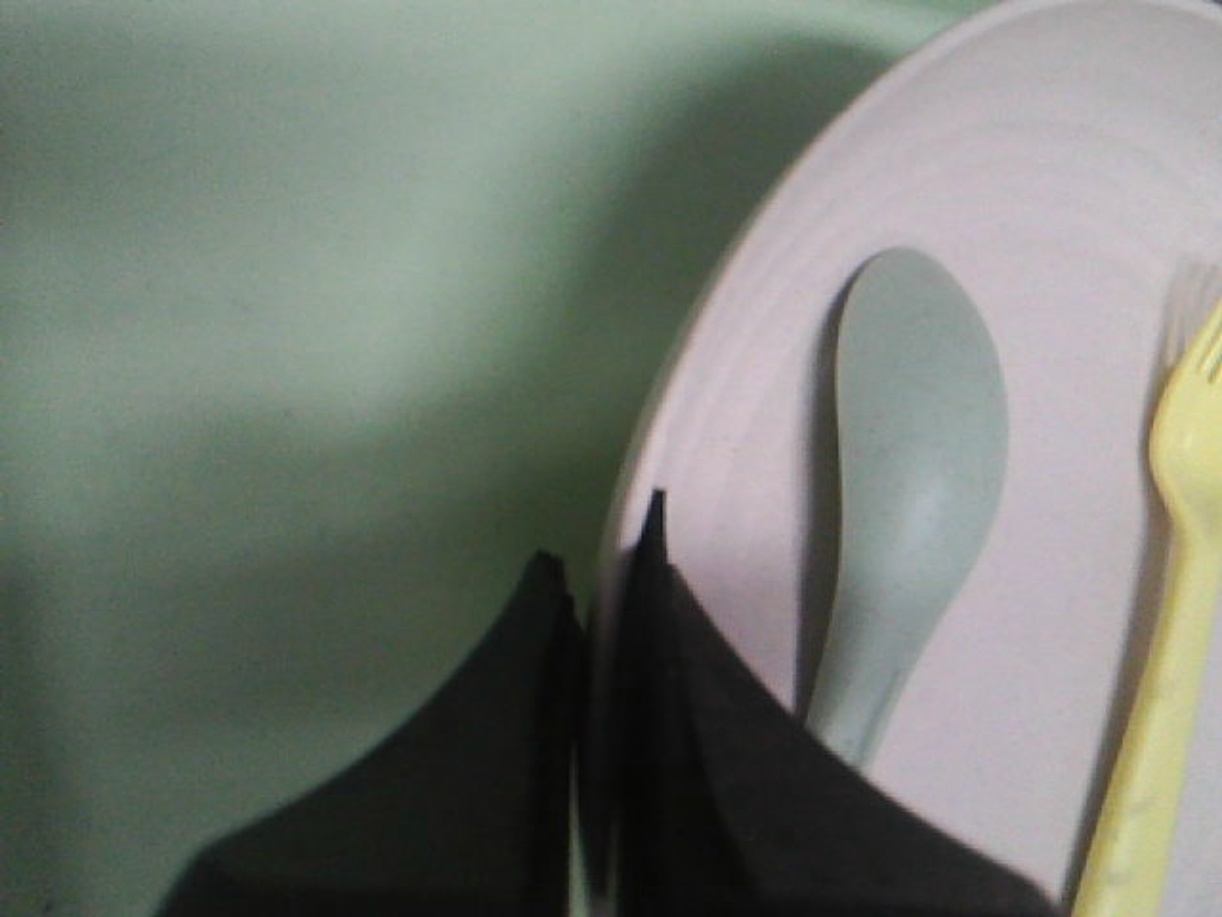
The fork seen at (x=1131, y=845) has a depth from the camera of 21 centimeters.
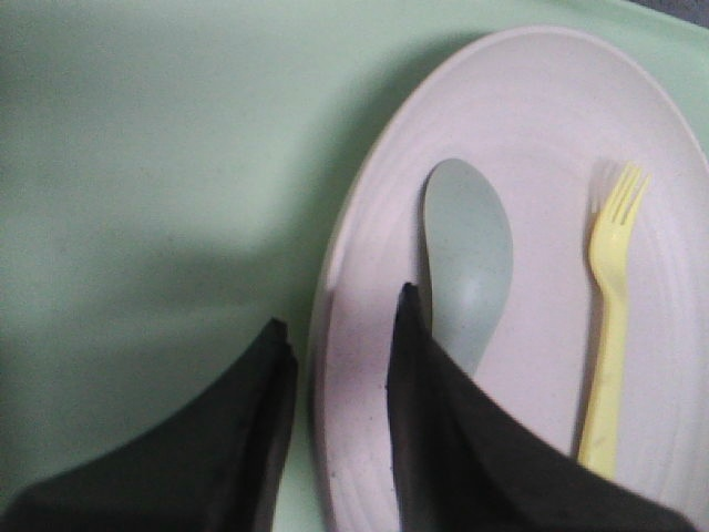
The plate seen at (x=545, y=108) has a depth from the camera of 20 centimeters.
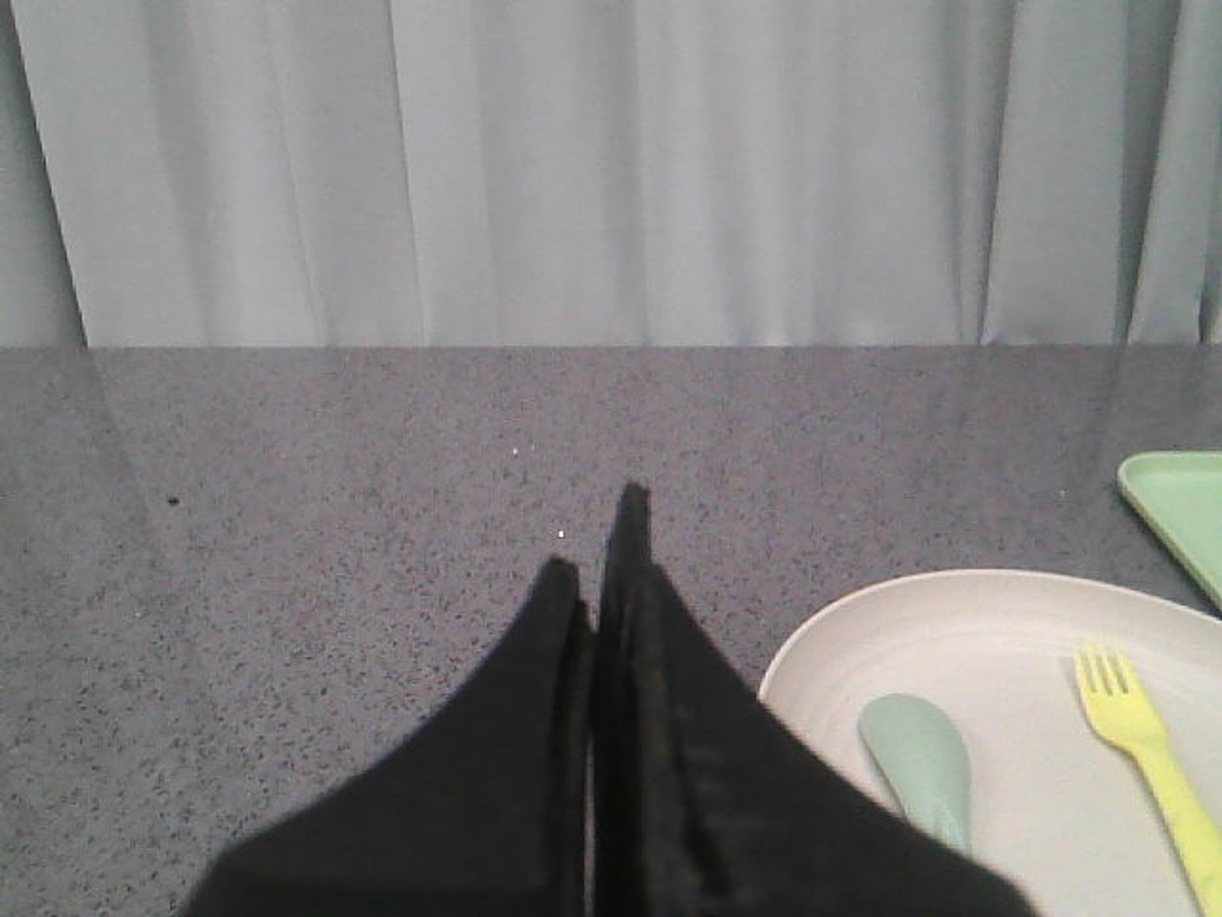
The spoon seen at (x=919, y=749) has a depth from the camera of 34 centimeters.
